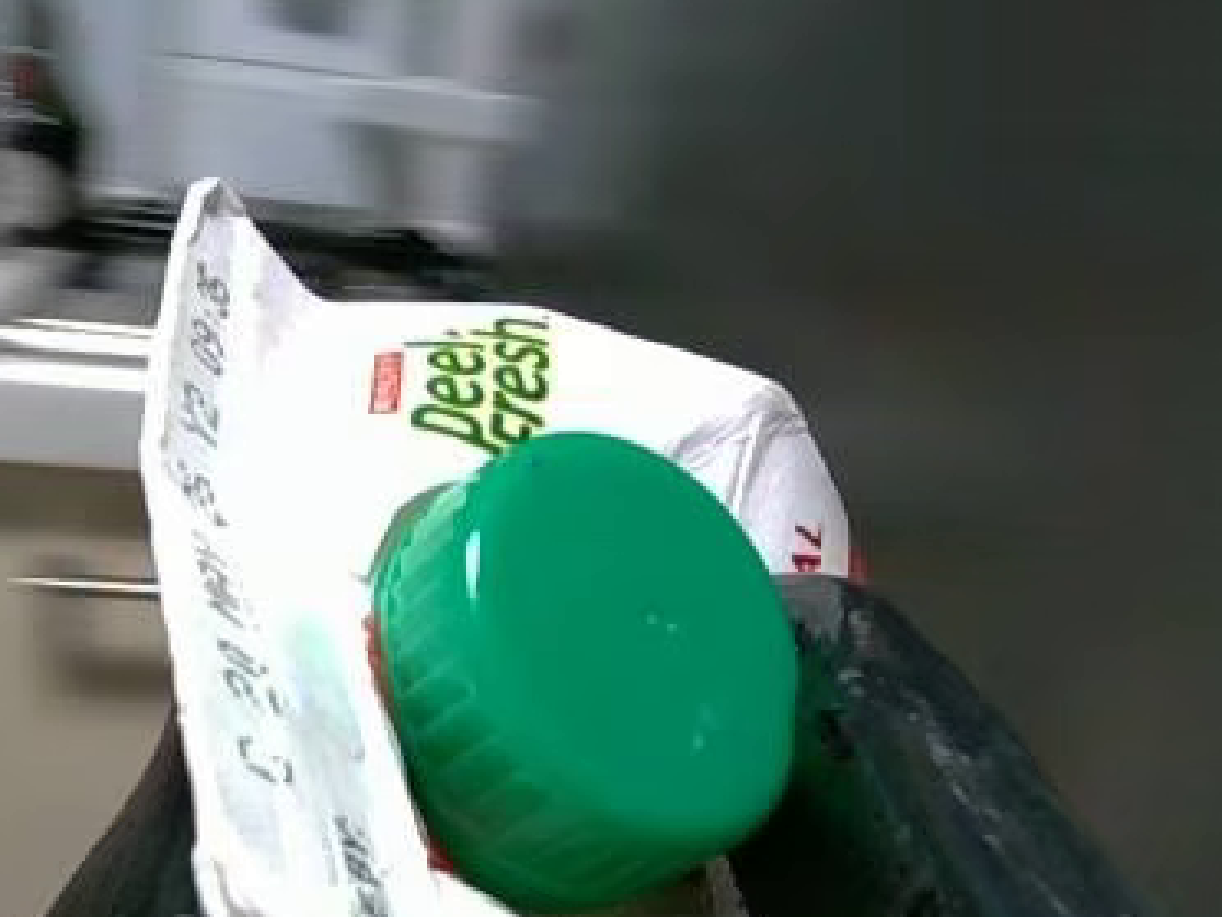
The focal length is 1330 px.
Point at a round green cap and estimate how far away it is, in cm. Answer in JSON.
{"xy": [589, 652], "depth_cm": 7.5}
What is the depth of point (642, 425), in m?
0.117
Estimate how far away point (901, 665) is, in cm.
7.7
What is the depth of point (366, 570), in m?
0.090
